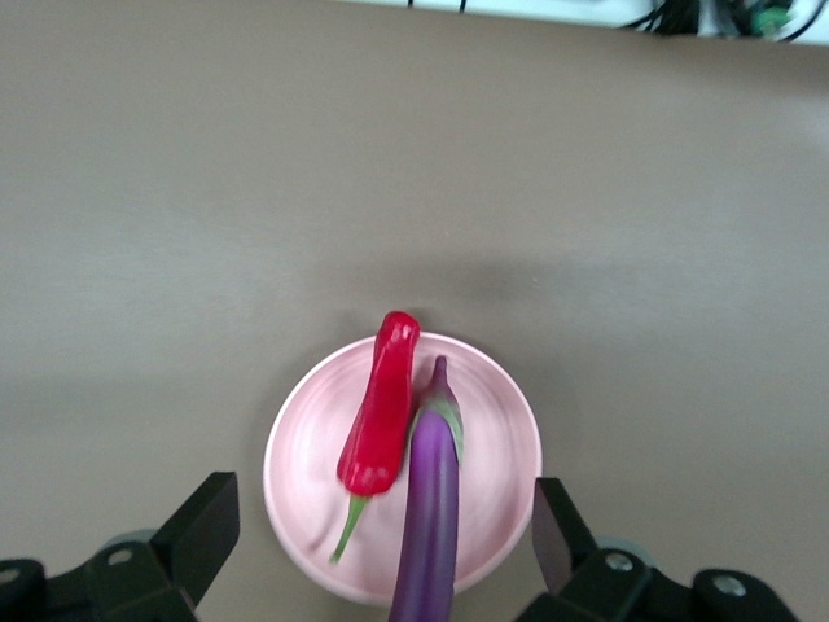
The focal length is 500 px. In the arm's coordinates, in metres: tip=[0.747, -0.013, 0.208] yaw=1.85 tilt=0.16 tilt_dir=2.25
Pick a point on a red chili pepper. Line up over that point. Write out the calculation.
Red chili pepper: pixel (369, 463)
Going straight down, the gripper lands at: (366, 403)
Offset right in the image ≈ 0.001 m
Offset up in the image ≈ -0.042 m
Image right, in the arm's axes = (cos(yaw), sin(yaw)) = (cos(1.85), sin(1.85)) = (-0.276, 0.961)
Image up, in the arm's axes = (-sin(yaw), cos(yaw)) = (-0.961, -0.276)
Move = offset right × image right + offset up × image up = 0.001 × (-0.276, 0.961) + (-0.042) × (-0.961, -0.276) = (0.040, 0.013) m
New position = tip + move = (0.747, -0.013) + (0.040, 0.013) = (0.787, 0.000) m
Length of the move = √(0.040² + 0.013²) = 0.042 m
Lined up already (within 0.02 m)? 0.042 ≥ 0.02, so no
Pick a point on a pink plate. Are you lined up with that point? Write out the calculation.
Pink plate: pixel (306, 499)
Going straight down, the gripper lands at: (366, 403)
Offset right in the image ≈ -0.044 m
Offset up in the image ≈ -0.076 m
Image right, in the arm's axes = (cos(yaw), sin(yaw)) = (cos(1.85), sin(1.85)) = (-0.276, 0.961)
Image up, in the arm's axes = (-sin(yaw), cos(yaw)) = (-0.961, -0.276)
Move = offset right × image right + offset up × image up = -0.044 × (-0.276, 0.961) + (-0.076) × (-0.961, -0.276) = (0.085, -0.021) m
New position = tip + move = (0.747, -0.013) + (0.085, -0.021) = (0.832, -0.034) m
Length of the move = √(0.085² + (-0.021)²) = 0.088 m
Lined up (within 0.02 m)? 0.088 ≥ 0.02, so no
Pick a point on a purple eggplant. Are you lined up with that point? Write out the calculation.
Purple eggplant: pixel (424, 590)
Going straight down, the gripper lands at: (366, 403)
Offset right in the image ≈ 0.035 m
Offset up in the image ≈ -0.121 m
Image right, in the arm's axes = (cos(yaw), sin(yaw)) = (cos(1.85), sin(1.85)) = (-0.276, 0.961)
Image up, in the arm's axes = (-sin(yaw), cos(yaw)) = (-0.961, -0.276)
Move = offset right × image right + offset up × image up = 0.035 × (-0.276, 0.961) + (-0.121) × (-0.961, -0.276) = (0.107, 0.067) m
New position = tip + move = (0.747, -0.013) + (0.107, 0.067) = (0.854, 0.054) m
Length of the move = √(0.107² + 0.067²) = 0.126 m
Lined up (within 0.02 m)? 0.126 ≥ 0.02, so no
